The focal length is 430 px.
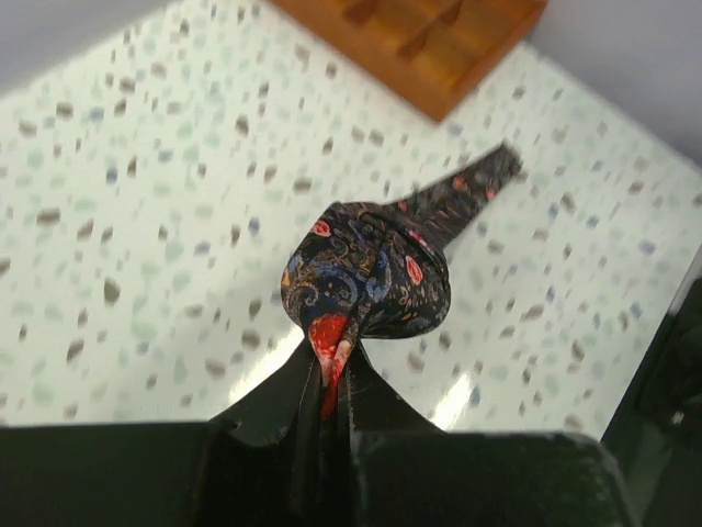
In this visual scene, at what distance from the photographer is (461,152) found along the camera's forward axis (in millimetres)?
525

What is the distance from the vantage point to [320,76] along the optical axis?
53.4 cm

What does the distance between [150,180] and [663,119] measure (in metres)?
0.68

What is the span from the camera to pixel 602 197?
535 mm

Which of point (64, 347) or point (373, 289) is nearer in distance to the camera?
point (373, 289)

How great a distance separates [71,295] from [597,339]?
0.53 metres

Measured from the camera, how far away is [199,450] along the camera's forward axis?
0.03m

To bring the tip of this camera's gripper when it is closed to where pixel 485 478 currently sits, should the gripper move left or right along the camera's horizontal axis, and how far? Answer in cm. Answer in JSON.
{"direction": "right", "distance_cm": 1.8}

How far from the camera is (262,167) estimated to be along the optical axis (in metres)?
0.47

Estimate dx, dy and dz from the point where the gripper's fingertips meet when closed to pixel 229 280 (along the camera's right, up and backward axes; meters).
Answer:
(-0.118, 0.011, -0.273)

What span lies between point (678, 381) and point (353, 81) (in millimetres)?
500

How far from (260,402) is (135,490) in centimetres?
5.5

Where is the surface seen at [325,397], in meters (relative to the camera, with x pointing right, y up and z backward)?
(-0.007, -0.029, -0.095)

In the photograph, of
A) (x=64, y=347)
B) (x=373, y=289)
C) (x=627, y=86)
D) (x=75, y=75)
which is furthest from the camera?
(x=627, y=86)

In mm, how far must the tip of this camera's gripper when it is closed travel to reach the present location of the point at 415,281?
34

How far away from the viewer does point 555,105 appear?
58.1 cm

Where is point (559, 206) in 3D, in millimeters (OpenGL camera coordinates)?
(246, 73, -519)

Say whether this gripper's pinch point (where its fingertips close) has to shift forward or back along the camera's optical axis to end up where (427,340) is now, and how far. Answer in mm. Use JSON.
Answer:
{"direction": "forward", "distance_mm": 283}

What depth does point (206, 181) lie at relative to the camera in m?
0.46

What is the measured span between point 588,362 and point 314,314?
1.389 feet

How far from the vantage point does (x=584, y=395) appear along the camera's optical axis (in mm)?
436

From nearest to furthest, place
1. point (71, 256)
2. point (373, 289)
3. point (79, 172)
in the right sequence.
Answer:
1. point (373, 289)
2. point (71, 256)
3. point (79, 172)

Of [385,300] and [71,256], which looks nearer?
[385,300]

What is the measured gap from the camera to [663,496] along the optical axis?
0.40m

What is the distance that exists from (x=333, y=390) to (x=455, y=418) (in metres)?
0.35

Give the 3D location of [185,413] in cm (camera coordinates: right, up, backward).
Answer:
(-15.1, -12.8, -37.2)

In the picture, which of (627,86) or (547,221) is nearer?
(547,221)
